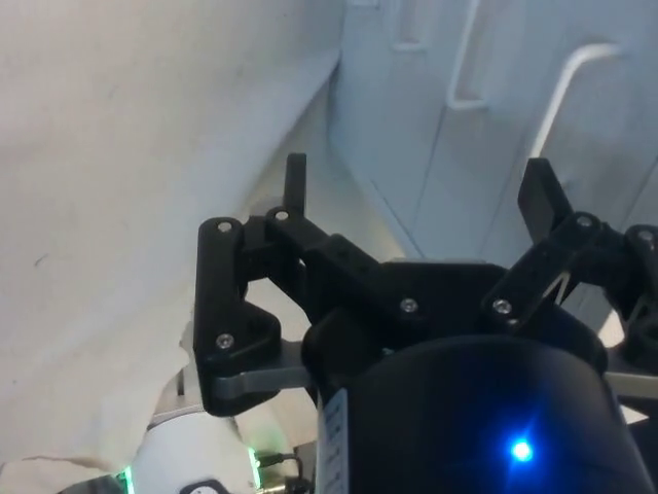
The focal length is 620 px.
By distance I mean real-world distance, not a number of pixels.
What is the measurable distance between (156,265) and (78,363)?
15.1cm

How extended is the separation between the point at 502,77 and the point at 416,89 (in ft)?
0.313

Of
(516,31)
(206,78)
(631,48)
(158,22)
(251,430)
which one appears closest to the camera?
(631,48)

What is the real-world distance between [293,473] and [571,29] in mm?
737

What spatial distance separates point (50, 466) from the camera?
751mm

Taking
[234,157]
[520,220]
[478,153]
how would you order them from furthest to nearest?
[234,157]
[478,153]
[520,220]

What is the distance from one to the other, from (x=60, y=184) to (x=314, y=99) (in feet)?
0.735

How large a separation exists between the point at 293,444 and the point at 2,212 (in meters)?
0.546

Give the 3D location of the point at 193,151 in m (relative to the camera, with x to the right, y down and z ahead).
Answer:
(-0.119, -0.092, 0.542)

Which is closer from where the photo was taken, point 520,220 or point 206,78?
point 520,220

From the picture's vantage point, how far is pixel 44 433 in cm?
71.4

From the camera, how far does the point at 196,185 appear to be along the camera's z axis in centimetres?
56.3

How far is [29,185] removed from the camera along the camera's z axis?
0.515m

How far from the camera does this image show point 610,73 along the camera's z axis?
0.254 meters

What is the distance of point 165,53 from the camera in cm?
48.2

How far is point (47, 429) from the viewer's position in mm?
711

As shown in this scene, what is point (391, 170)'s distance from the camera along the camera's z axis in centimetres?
46.7

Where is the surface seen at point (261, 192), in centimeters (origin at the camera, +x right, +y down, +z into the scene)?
(-6.6, -6.2, 59.3)

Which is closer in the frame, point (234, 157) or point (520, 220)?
point (520, 220)

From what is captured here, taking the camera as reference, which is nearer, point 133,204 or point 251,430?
point 133,204

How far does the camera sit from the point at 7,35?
43.7 centimetres

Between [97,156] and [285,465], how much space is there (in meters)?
0.513

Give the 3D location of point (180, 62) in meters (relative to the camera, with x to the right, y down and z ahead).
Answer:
(-0.117, -0.152, 0.490)
